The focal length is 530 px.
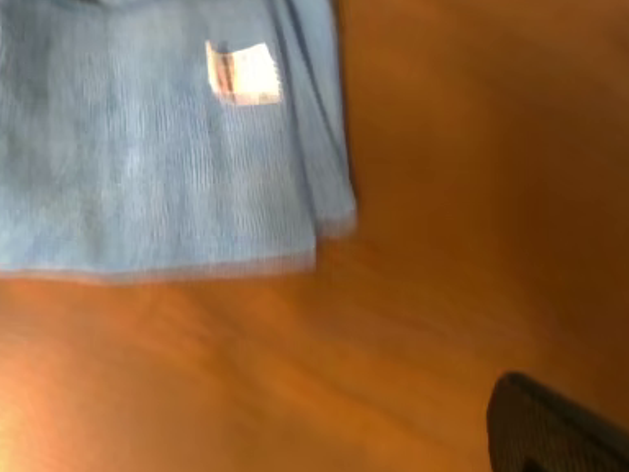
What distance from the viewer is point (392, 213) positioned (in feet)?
0.89

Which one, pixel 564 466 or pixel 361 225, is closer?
pixel 564 466

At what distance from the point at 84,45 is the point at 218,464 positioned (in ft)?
0.68

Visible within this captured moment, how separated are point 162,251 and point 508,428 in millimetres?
175

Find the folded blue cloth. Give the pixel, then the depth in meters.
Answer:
(144, 153), 0.236 meters

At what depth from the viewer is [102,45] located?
24.2cm

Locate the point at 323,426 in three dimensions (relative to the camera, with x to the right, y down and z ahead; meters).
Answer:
(0.003, 0.088, 0.253)

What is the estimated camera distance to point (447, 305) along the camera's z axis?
0.896ft

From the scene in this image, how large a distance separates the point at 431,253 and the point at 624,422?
0.407 ft

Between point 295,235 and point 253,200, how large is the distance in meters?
0.03

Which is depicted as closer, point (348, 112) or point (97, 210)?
point (97, 210)

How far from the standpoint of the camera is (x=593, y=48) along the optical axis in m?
0.31

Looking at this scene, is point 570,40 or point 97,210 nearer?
point 97,210

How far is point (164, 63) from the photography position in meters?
0.25

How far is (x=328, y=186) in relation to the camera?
0.870 ft

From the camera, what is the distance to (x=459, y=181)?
0.28 m

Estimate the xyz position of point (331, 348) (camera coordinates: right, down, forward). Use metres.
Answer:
(0.007, 0.053, 0.258)

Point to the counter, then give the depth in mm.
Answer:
(497, 167), 288 mm

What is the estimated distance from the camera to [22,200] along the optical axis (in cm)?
21.6
